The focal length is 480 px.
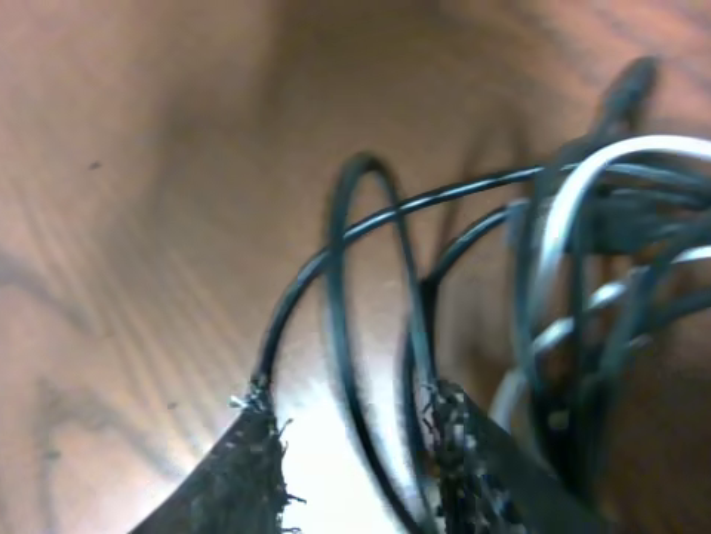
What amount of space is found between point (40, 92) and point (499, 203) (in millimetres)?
238

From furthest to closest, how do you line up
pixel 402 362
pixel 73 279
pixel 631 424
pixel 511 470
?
1. pixel 73 279
2. pixel 402 362
3. pixel 631 424
4. pixel 511 470

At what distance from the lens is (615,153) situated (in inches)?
5.21

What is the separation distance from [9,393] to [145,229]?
94 millimetres

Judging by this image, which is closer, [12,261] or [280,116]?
[280,116]

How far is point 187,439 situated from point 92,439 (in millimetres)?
44

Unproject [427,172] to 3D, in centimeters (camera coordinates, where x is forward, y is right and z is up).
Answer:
(16.5, 2.5, 3.2)

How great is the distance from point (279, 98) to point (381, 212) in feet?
0.222

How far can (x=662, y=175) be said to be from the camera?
13.4 centimetres

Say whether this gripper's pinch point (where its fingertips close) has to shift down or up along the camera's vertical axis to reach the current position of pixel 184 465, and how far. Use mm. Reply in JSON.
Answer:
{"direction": "down", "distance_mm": 36}

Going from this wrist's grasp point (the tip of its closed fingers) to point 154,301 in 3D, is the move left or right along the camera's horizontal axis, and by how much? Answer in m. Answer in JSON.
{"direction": "left", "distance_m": 0.077}

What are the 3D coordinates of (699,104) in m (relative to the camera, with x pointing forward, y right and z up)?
(0.144, 0.102, 0.048)

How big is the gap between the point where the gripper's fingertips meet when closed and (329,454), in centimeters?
6.4

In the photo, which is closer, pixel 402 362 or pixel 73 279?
pixel 402 362

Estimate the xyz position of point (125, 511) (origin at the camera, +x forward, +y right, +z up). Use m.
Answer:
(0.172, -0.084, -0.089)

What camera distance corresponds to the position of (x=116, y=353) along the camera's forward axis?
7.44 inches

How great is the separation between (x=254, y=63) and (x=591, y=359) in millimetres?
169

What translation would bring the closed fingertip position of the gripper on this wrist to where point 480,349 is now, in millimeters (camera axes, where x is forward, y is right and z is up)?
(52, 41, 10)

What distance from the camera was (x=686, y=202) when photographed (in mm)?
133

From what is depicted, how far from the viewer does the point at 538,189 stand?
14.7cm

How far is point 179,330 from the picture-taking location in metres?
0.182

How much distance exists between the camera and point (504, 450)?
0.221 feet

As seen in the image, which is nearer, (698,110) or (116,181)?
(698,110)

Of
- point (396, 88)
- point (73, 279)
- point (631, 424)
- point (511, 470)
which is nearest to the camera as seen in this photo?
point (511, 470)

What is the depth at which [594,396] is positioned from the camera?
130mm

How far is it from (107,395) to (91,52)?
0.170m

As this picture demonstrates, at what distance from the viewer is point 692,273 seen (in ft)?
0.440
